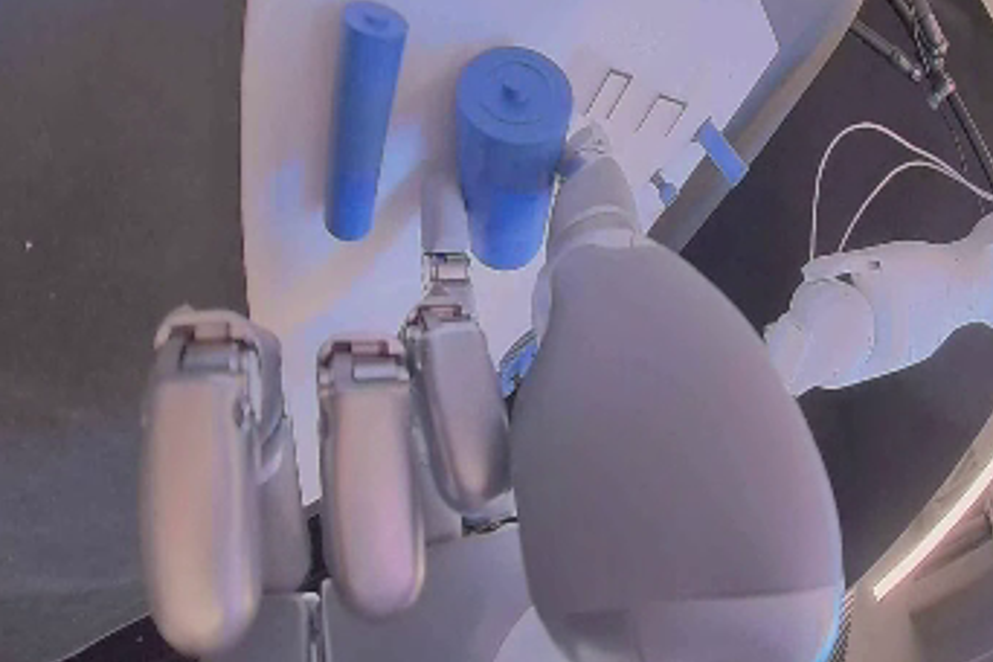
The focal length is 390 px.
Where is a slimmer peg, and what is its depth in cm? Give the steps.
Pixel: (364, 117)
Opposite edges: (344, 240), (378, 4)
Apparent size = sqrt((378 - 344)**2 + (240 - 4)**2) = 238 px
True size ~ 4.9 cm
Distance from the camera = focal length * true size / apparent size = 390 * 4.9 / 238 = 8.0 cm
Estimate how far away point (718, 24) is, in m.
0.184
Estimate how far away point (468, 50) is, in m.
0.100
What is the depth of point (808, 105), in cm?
57.5
